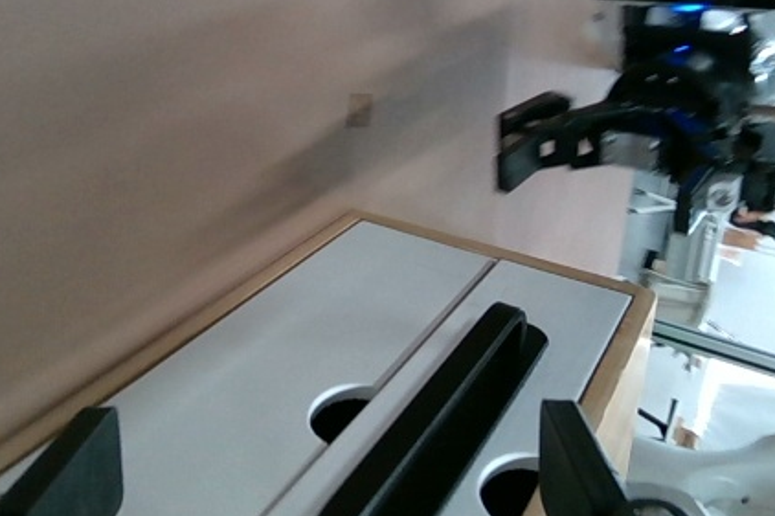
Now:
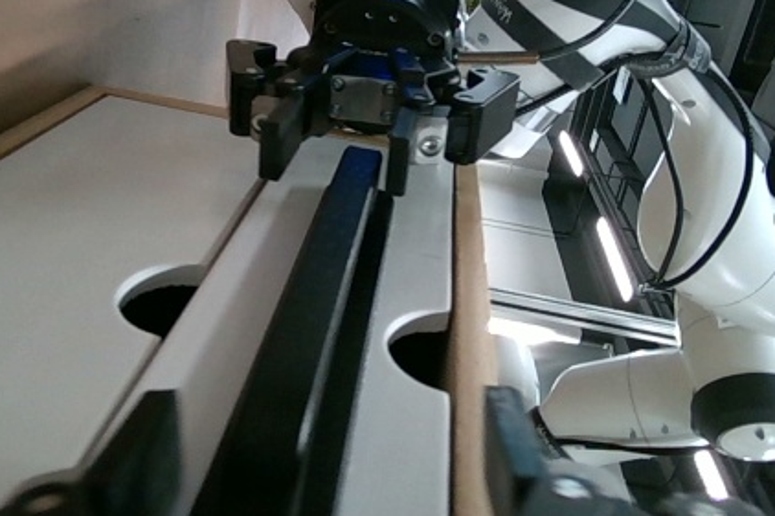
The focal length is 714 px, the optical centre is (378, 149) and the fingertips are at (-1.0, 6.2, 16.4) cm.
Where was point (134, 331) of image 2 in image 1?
[314, 439]
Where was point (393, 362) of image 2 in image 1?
[479, 497]
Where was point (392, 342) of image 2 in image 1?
[489, 477]
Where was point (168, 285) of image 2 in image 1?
[353, 398]
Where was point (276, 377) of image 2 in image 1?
[346, 499]
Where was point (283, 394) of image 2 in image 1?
[343, 512]
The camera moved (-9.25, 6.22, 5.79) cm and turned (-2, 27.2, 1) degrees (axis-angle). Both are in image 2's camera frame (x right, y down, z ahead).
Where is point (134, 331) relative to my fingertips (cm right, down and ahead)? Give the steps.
Match in image 1: (314, 439)
Lens distortion: small
Corrected for the turn = (314, 439) rotated by (2, -27.2, -1) degrees = (-63, 462)
Parallax in x = -63 - 134 = -197 px
Pixels from centre = -63 - 378 = -441 px
Depth = (focal length * move right - pixels from centre * move ahead) / parallax = (714 * (-9.25) - (-441) * 5.79) / (-197) = (-6604.5 - (-2553.39)) / (-197) = -4051.11 / (-197) = 20.6 cm
Right of the camera = (x - centre x) * depth / focal length = (134 - 378) * 20.6 / 714 = -7.0 cm
Down from the camera = (y - centre y) * depth / focal length = (331 - 149) * 20.6 / 714 = 5.3 cm
From the fingertips = (right, down, depth) - fingertips = (-7.0, 5.3, 20.6) - (-1.0, 6.2, 16.4) = (-6.0, -0.9, 4.2) cm
Between the fingers? no
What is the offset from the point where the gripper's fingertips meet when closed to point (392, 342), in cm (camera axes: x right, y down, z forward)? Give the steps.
Match in image 1: (489, 477)
Lens distortion: small
Corrected for the turn = (489, 477) rotated by (2, -27.2, -1) degrees = (148, 460)
Parallax in x = 148 - 392 = -244 px
Pixels from centre = 148 - 378 = -230 px
Depth = (focal length * move right - pixels from centre * move ahead) / parallax = (714 * (-9.25) - (-230) * 5.79) / (-244) = (-6604.5 - (-1331.7)) / (-244) = -5272.8 / (-244) = 21.6 cm
Right of the camera = (x - centre x) * depth / focal length = (392 - 378) * 21.6 / 714 = 0.4 cm
Down from the camera = (y - centre y) * depth / focal length = (342 - 149) * 21.6 / 714 = 5.8 cm
From the fingertips = (right, down, depth) - fingertips = (0.4, 5.8, 21.6) - (-1.0, 6.2, 16.4) = (1.4, -0.4, 5.2) cm
Between the fingers? no
